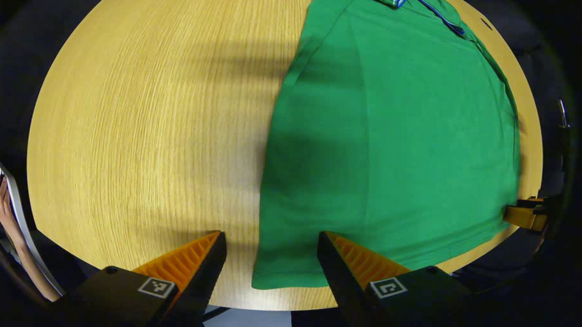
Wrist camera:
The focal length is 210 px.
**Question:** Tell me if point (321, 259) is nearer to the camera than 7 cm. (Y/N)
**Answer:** N.

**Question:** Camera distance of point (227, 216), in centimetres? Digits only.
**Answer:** 13.6

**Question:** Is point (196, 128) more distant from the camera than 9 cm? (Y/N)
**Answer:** Y.

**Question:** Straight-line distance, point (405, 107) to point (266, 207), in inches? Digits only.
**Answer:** 5.8

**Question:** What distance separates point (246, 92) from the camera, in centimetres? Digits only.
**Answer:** 13.9

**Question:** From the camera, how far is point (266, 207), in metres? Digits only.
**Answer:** 0.138

